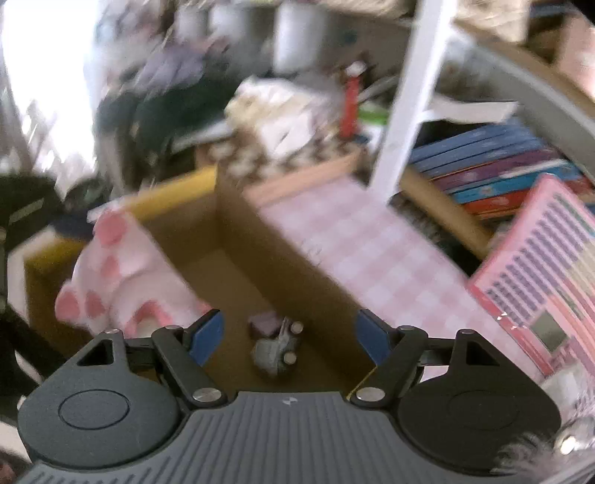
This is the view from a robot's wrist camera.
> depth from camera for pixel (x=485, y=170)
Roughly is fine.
14 in
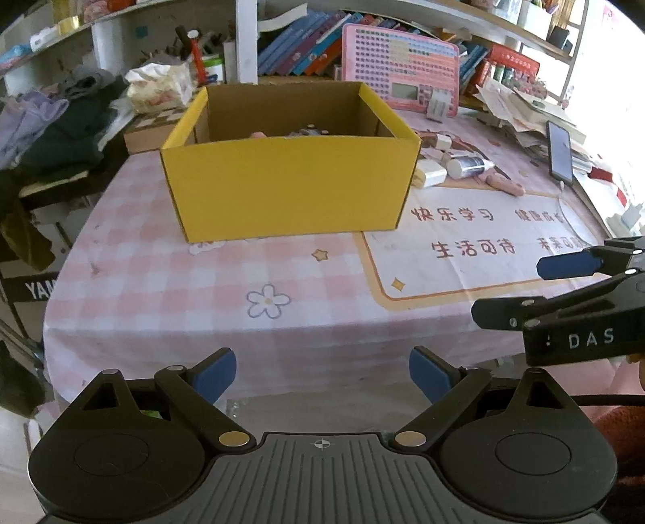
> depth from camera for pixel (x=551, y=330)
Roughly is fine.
4 in
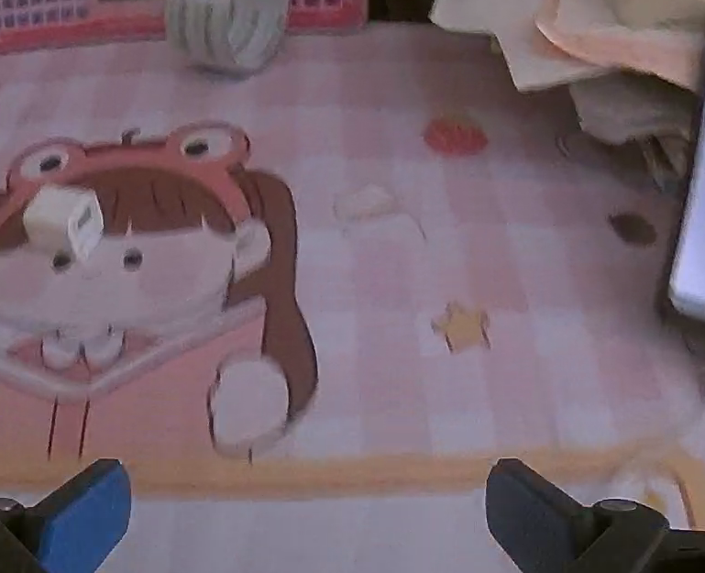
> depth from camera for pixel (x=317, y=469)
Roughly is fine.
10 in
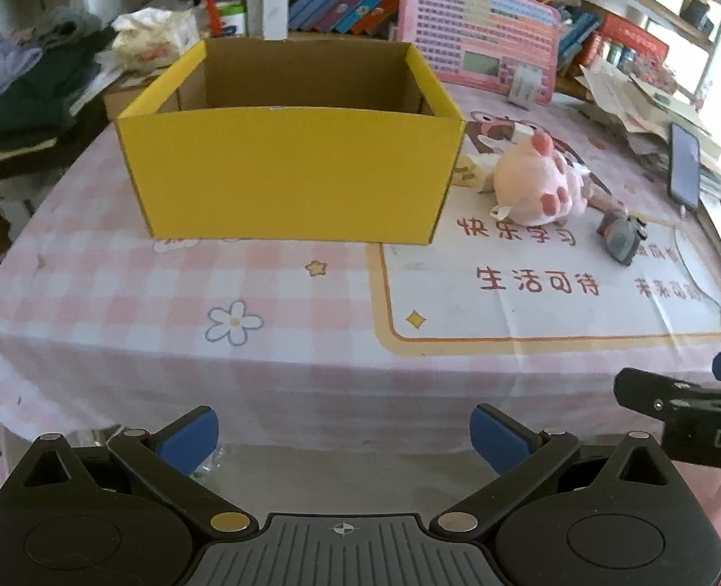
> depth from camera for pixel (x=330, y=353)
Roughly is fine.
10 in
